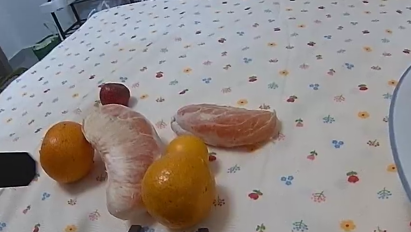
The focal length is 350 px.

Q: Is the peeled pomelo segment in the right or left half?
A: left
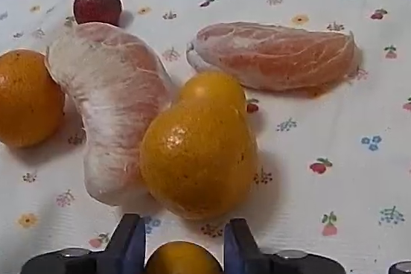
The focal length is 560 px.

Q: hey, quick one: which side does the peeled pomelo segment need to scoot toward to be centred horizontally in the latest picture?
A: right
